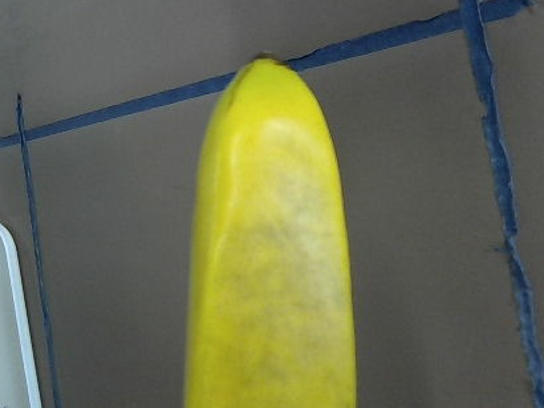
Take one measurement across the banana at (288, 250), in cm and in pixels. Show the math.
Actual size: about 3.5 cm
Opposite edges: (193, 250), (348, 250)
Size in pixels = 348 - 193 = 155 px
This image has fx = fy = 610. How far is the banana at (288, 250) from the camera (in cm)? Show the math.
Distance from the camera = focal length * actual size / size in pixels = 610 * 3.5 / 155 = 13.8 cm
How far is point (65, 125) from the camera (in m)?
0.515
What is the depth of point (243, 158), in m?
0.143
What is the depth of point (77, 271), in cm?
51.4
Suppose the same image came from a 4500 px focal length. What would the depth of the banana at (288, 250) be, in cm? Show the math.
Distance from the camera = focal length * actual size / size in pixels = 4500 * 3.5 / 155 = 101.6 cm
